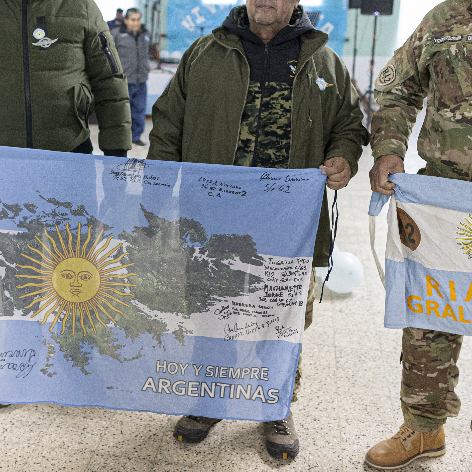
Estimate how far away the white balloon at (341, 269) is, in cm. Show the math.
Edge pixels: (333, 252), (362, 280)
Actual size: about 19.6 cm
Size in the image = sqrt((362 - 333)^2 + (280 - 252)^2) = 40 px
Focal length: about 610 px
Distance = focal length * actual size / size in the image = 610 * 19.6 / 40 = 298.9 cm
